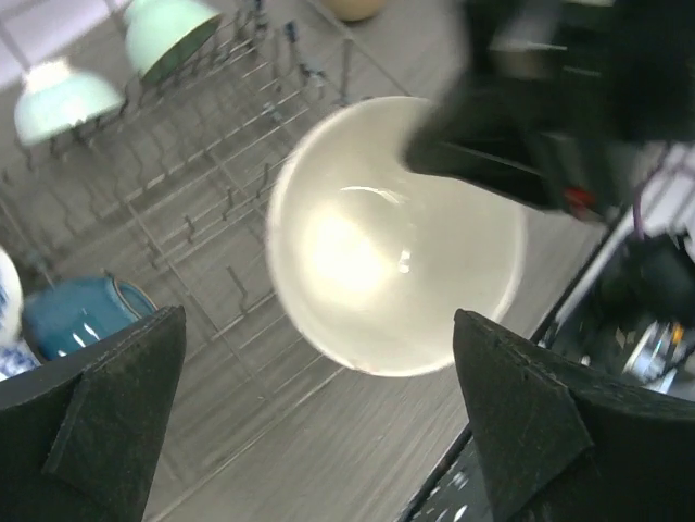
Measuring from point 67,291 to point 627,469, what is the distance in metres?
0.410

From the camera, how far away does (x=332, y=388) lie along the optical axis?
18.89 inches

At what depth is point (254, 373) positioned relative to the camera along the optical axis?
480 millimetres

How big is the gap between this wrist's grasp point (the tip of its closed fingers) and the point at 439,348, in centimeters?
8.7

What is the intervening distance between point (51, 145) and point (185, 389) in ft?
1.128

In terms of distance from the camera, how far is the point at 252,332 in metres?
0.496

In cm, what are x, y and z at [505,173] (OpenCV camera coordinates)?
(6.4, -3.6, 19.5)

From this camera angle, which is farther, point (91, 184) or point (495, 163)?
point (91, 184)

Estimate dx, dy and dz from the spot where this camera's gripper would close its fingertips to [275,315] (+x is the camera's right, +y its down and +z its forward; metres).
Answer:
(-0.069, 0.040, 0.355)

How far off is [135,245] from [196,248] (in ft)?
0.230

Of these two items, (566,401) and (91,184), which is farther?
(91,184)

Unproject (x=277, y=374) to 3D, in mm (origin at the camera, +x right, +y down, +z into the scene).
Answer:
(-73, 117, 481)

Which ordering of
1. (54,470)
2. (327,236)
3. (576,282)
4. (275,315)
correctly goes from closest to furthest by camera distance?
1. (54,470)
2. (327,236)
3. (275,315)
4. (576,282)

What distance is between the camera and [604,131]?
0.130 m

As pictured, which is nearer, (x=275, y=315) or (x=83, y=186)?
(x=275, y=315)

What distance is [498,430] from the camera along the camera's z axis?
11.2 cm

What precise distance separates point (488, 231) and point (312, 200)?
86mm

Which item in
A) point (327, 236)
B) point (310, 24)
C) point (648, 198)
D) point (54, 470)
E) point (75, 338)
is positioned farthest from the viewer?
point (310, 24)

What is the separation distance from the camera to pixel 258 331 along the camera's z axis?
19.52 inches

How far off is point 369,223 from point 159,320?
0.143m

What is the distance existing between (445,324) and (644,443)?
166mm

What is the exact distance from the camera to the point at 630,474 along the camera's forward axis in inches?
2.56

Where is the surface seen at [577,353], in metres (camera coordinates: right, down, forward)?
(0.240, 0.097, 0.501)

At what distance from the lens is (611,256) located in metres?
0.550

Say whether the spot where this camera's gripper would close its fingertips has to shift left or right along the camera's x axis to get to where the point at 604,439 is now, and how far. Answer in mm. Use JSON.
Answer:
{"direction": "right", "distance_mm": 48}

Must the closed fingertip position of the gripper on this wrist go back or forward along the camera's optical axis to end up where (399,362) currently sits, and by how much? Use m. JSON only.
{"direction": "forward", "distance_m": 0.059}

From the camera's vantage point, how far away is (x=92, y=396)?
0.286ft
